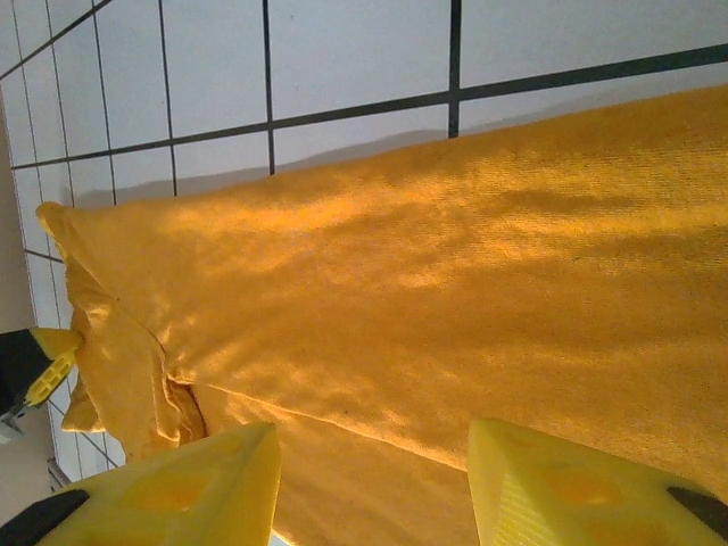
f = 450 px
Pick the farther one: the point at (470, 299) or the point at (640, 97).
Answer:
point at (470, 299)
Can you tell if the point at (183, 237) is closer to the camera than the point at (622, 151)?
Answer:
No
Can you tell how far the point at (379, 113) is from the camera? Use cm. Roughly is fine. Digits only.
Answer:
17
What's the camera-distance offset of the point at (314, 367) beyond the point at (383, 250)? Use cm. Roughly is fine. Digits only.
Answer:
3
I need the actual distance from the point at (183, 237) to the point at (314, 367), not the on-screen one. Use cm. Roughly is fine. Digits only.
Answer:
12
